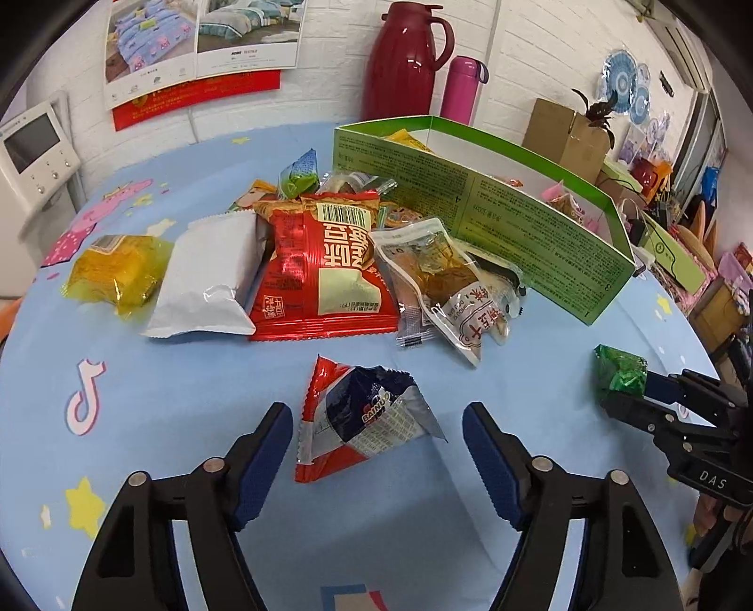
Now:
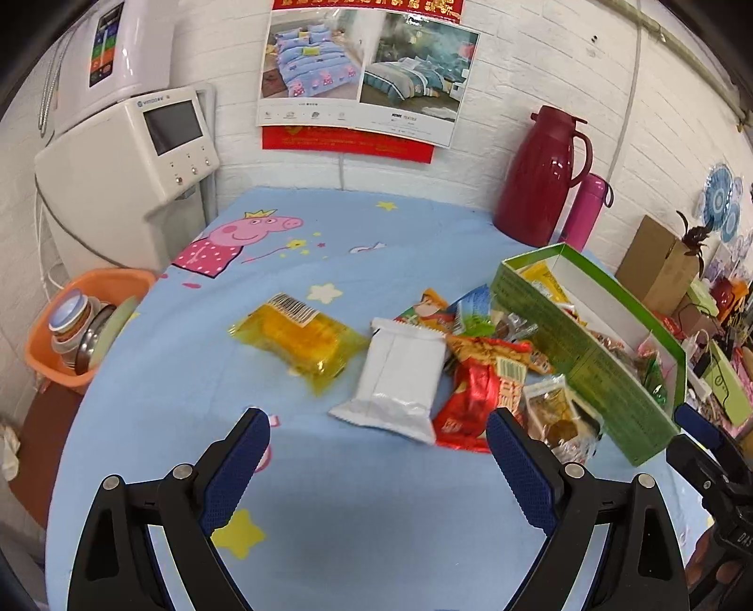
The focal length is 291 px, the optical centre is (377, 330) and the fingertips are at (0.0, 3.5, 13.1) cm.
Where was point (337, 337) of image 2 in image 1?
[141, 251]
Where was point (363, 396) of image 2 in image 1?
[162, 301]
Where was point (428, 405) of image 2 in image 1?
[233, 285]
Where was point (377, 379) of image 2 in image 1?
[175, 276]
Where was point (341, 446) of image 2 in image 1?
[156, 369]
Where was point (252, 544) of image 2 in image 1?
[97, 517]
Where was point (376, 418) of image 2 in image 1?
[183, 323]
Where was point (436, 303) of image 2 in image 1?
[263, 189]
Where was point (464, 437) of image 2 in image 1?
[302, 320]
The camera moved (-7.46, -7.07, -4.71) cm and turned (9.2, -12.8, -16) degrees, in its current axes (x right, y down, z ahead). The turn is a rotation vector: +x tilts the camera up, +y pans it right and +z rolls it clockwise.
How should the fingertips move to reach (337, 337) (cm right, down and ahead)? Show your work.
Same point in image 1: (141, 251)
Lens distortion: too large to triangulate
Depth ~ 23.1 cm
Right of the camera = (x - centre x) * depth / focal length = (337 - 377) * 23.1 / 291 = -3.2 cm
Down from the camera = (y - centre y) * depth / focal length = (337 - 330) * 23.1 / 291 = 0.6 cm
From the fingertips = (right, down, depth) - fingertips = (-3.2, 0.6, 23.1) - (0.0, 3.5, 13.1) = (-3.2, -2.9, 10.0) cm
Between the fingers? no
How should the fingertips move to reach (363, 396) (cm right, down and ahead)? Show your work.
Same point in image 1: (162, 301)
Lens distortion: too large to triangulate
Depth ~ 20.5 cm
Right of the camera = (x - centre x) * depth / focal length = (363 - 377) * 20.5 / 291 = -1.0 cm
Down from the camera = (y - centre y) * depth / focal length = (396 - 330) * 20.5 / 291 = 4.6 cm
From the fingertips = (right, down, depth) - fingertips = (-1.0, 4.6, 20.5) - (0.0, 3.5, 13.1) = (-1.0, 1.1, 7.4) cm
Between the fingers? no
